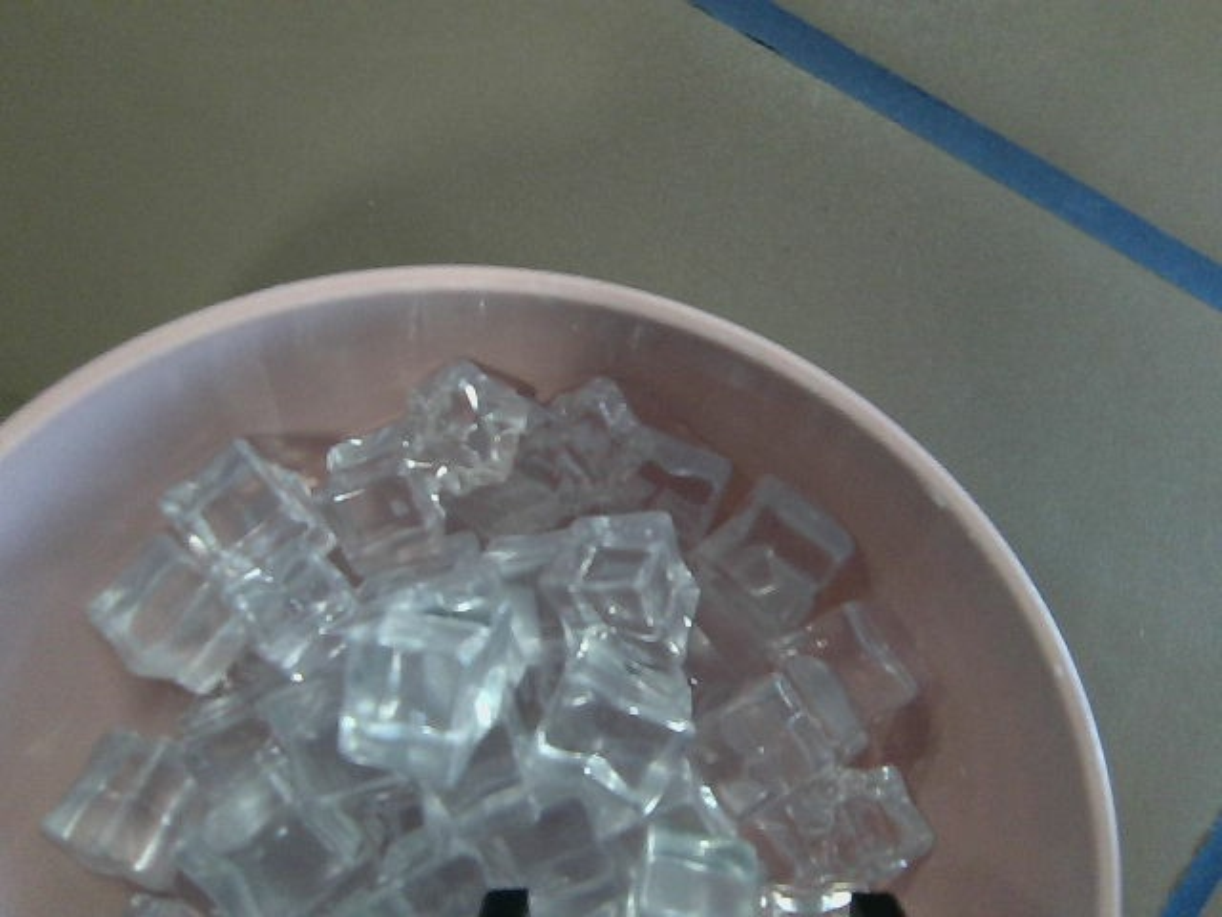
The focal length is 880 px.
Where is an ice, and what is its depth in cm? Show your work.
Location: (121, 820)
Endpoints: (101, 872), (145, 740)
Size in pixels = √((145 - 101)² + (872 - 740)²) = 139 px
True size ≈ 2.7 cm
Depth = focal length · true size / size in pixels = 880 · 2.7 / 139 = 17.1 cm
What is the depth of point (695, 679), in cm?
17.5
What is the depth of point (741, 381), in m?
0.138
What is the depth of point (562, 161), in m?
0.218
